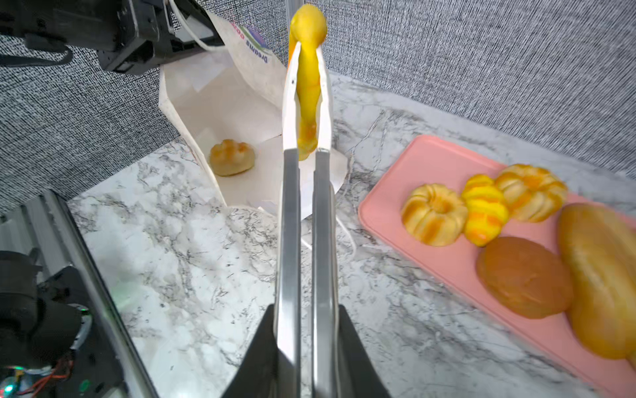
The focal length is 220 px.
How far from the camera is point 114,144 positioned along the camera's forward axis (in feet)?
1.639

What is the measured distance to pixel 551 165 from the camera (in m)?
0.421

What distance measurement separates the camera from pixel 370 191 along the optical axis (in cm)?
39.0

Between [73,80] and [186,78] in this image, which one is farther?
[73,80]

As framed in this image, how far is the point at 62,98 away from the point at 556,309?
2.612ft

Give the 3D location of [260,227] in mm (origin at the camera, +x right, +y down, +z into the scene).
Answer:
(-81, 56, 374)

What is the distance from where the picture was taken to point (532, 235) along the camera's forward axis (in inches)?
13.30

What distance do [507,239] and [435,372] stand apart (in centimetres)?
18.8

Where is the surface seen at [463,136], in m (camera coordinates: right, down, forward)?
(0.338, -0.112, 0.484)

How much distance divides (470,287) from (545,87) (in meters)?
0.417

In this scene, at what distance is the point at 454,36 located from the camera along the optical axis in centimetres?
48.5

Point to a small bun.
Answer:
[232,157]

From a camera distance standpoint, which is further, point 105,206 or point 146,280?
point 105,206

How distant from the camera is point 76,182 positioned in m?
0.476

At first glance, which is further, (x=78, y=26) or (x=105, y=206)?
(x=105, y=206)

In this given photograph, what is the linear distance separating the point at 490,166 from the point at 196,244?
54.5 centimetres

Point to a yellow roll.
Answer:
(308, 85)

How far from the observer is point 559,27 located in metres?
0.386

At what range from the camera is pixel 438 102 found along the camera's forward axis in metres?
0.573
